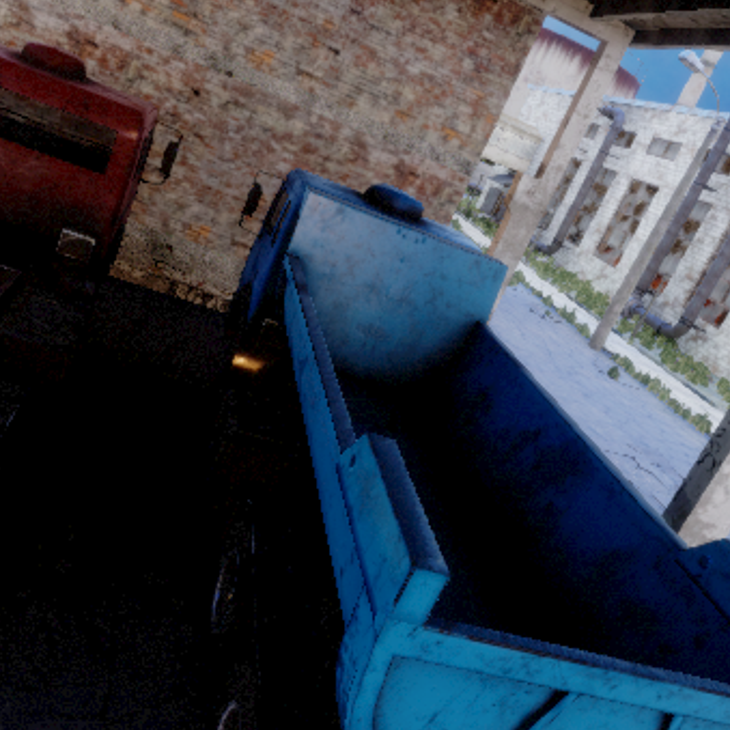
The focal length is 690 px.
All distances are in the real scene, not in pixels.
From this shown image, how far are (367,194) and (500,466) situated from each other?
13.9 ft

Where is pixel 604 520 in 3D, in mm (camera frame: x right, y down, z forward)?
(1953, 1233, 5983)

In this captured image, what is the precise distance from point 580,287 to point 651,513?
3552 cm

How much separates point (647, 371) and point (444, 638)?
25.2 m

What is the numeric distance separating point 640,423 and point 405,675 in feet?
58.0

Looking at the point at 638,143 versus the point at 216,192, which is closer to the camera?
the point at 216,192

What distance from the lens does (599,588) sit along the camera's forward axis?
5682mm

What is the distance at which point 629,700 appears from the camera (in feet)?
12.2

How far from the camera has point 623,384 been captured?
74.8ft

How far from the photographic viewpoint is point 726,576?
15.9ft

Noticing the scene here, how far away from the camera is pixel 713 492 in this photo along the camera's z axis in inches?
305

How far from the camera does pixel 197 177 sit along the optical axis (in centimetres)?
1268

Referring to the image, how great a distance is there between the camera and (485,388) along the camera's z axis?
8278 millimetres

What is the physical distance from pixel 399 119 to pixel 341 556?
10488 millimetres

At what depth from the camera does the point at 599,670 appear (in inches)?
141

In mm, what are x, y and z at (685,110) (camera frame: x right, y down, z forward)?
(17639, -14196, 37640)

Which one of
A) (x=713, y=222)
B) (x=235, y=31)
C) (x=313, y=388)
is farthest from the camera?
(x=713, y=222)

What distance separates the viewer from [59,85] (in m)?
8.26

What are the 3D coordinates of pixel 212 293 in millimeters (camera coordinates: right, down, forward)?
(-3126, -1500, 13756)

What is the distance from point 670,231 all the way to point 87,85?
107ft

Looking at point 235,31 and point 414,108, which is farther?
point 414,108

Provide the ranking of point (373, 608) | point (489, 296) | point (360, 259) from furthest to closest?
1. point (489, 296)
2. point (360, 259)
3. point (373, 608)
